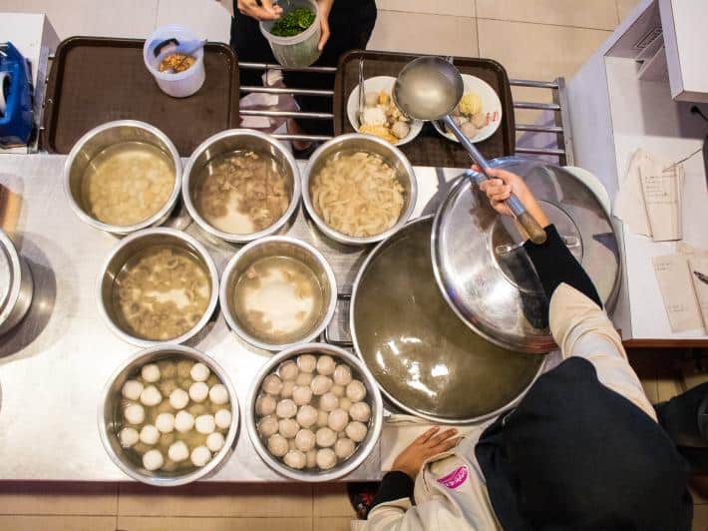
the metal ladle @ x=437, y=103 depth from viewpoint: 52 inches
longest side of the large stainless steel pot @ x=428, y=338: 15 inches
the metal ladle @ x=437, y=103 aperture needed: 4 inches
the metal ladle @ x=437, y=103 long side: 18 inches
